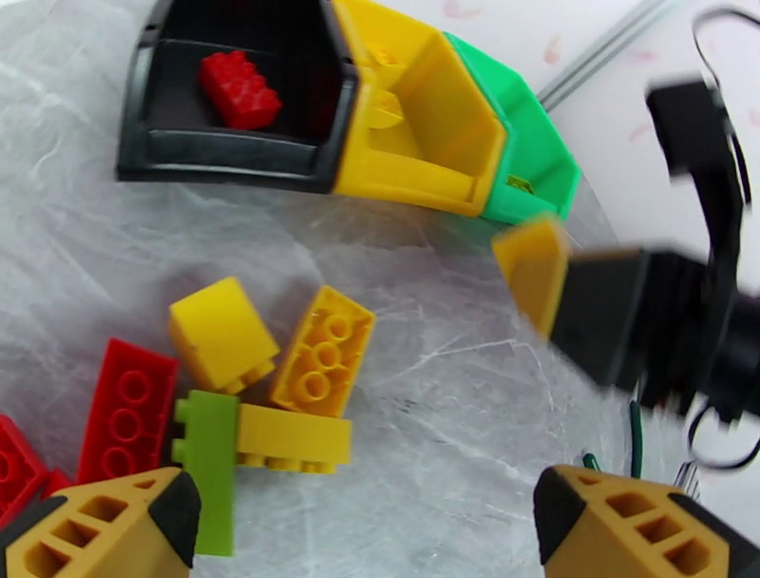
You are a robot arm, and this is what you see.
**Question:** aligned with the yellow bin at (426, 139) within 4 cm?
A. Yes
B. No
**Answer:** B.

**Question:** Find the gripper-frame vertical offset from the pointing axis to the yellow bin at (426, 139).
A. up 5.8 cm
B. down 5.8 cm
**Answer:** A.

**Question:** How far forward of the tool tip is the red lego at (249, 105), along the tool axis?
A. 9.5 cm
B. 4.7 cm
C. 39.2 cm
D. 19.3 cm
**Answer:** D.

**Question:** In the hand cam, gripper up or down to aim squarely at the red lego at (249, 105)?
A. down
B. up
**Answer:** B.

